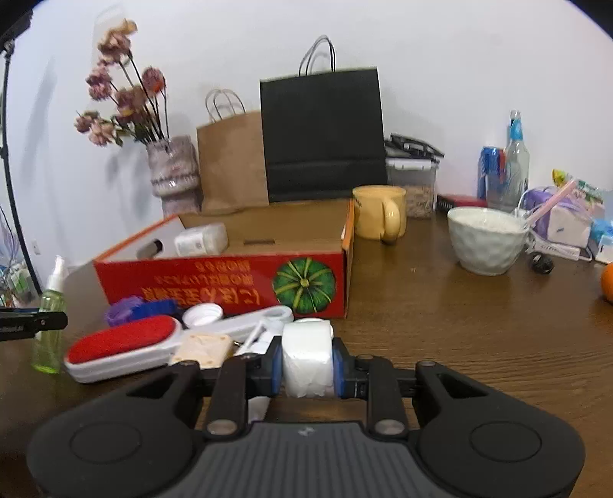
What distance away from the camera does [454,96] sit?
1.673ft

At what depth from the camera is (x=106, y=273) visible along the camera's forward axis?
303mm

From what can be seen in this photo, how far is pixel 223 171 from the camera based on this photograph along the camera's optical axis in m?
0.652

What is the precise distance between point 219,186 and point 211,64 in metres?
0.358

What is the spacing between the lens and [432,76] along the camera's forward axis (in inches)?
19.71

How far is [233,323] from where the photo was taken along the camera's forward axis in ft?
0.820

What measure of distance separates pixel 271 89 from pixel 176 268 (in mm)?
459

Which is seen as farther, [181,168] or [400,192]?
[181,168]

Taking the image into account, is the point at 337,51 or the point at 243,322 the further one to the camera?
the point at 337,51

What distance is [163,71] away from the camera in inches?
23.61

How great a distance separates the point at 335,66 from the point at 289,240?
17.68 inches

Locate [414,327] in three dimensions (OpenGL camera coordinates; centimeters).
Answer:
(10.0, -4.8, -25.1)

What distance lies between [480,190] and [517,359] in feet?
1.787

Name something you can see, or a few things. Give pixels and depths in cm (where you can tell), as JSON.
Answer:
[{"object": "yellow mug", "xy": [379, 211], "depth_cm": 44.4}, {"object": "white tape roll", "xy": [307, 358], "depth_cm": 11.2}, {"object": "orange", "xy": [607, 280]}, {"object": "white bowl", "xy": [487, 238], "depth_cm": 28.6}]

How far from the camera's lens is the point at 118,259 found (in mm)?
348

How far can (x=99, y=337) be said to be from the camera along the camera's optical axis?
22.1 centimetres

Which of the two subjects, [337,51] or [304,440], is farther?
[337,51]

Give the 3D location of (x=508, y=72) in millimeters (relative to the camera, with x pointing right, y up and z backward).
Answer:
(497, 504, -430)
